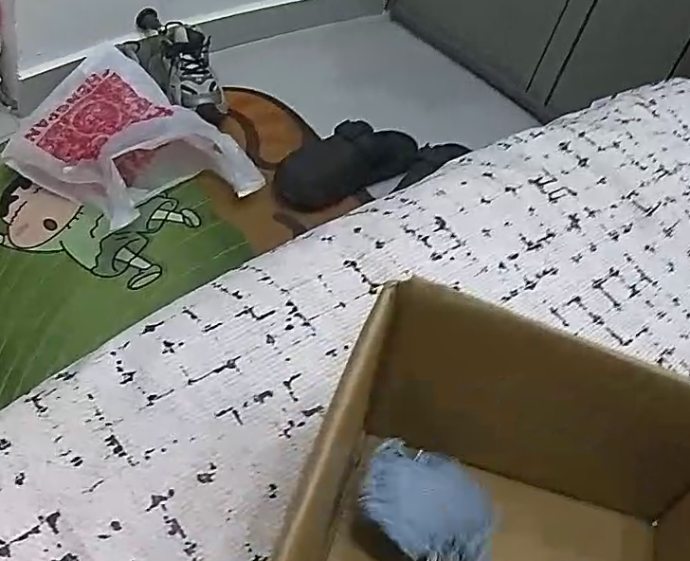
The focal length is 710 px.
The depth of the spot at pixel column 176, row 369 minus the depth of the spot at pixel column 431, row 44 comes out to -1311 mm.
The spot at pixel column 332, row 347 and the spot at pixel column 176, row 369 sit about 73 mm from each other.
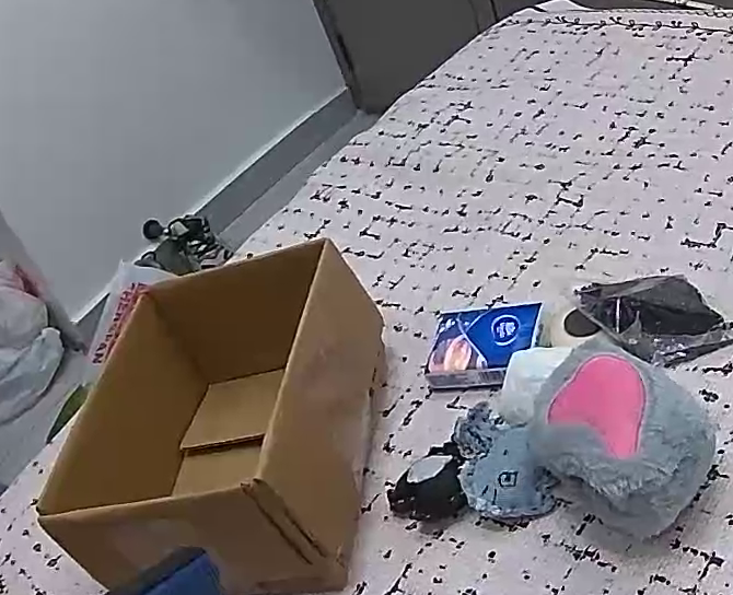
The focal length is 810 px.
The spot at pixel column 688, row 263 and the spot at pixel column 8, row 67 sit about 1345 mm from each other.
